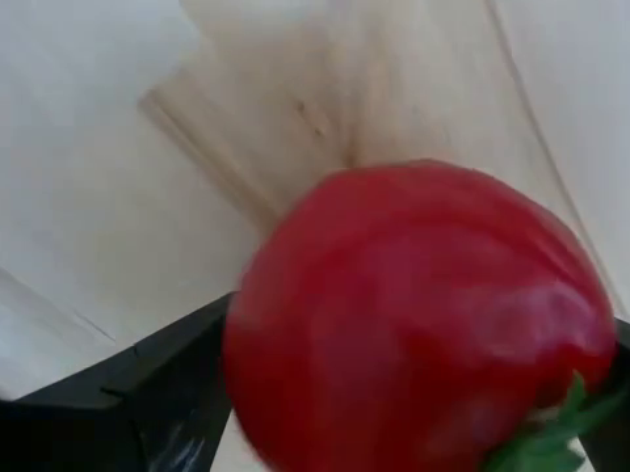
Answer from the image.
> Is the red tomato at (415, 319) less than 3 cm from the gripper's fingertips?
no
